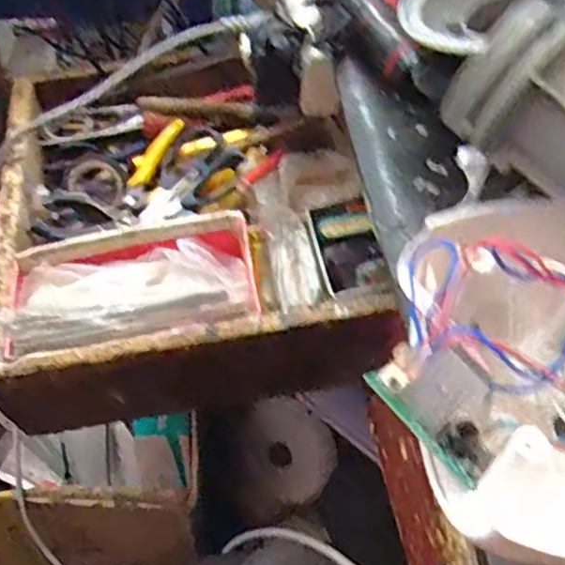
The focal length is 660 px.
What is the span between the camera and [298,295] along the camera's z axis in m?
0.56

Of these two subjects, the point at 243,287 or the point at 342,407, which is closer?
the point at 243,287

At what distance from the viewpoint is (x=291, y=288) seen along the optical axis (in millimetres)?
568

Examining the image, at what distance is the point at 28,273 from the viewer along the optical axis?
58.0 cm

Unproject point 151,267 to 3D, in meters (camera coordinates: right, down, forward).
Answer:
(-0.115, -0.011, 0.584)

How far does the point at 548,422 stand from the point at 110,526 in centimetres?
75.9

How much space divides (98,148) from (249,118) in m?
0.17

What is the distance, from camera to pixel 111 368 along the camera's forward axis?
0.53 meters

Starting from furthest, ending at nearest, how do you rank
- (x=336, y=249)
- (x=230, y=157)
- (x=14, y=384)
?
(x=230, y=157), (x=336, y=249), (x=14, y=384)

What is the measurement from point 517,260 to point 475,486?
4.28 inches

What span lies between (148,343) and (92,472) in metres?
0.64

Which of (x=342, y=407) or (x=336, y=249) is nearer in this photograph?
(x=336, y=249)

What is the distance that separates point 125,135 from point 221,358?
0.31m

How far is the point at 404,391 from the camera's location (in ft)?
1.04

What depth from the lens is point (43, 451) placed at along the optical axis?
0.83 meters

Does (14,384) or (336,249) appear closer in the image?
(14,384)

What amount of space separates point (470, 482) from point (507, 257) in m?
0.11

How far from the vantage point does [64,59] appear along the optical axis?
920 mm

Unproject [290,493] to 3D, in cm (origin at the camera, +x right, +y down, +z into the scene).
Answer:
(1.1, 30.4, 92.5)

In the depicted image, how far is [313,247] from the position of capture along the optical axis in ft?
1.91

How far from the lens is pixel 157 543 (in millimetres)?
941

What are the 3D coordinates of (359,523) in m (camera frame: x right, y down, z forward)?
(0.104, 0.325, 0.865)

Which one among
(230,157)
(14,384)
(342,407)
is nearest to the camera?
(14,384)
